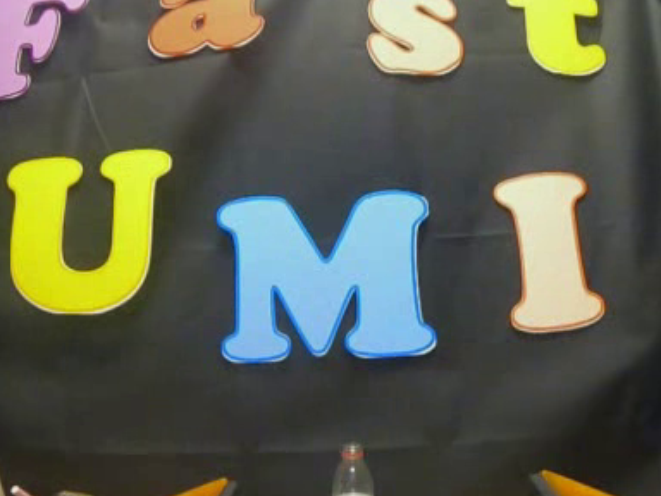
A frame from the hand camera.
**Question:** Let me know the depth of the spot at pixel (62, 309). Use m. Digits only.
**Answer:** 0.899

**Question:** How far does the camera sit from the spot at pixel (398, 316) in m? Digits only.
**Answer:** 0.885

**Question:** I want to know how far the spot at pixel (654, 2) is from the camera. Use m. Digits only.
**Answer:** 0.965

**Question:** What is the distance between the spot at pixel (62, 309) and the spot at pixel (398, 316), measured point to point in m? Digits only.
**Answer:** 0.588

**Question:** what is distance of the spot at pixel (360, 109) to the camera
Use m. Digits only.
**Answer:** 0.960

